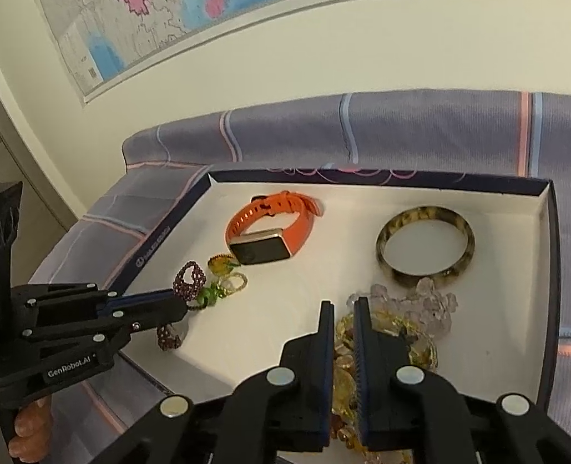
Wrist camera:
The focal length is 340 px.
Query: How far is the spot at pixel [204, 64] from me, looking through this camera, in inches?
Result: 15.1in
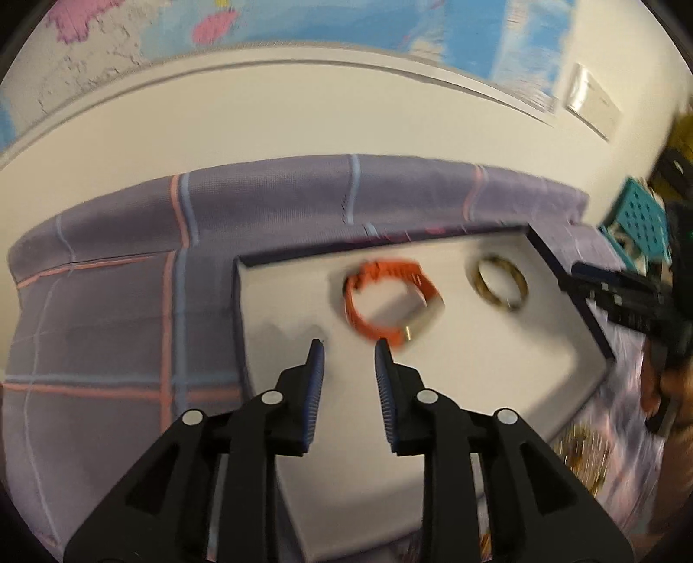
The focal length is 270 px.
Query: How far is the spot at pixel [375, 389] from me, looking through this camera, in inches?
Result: 5.9in
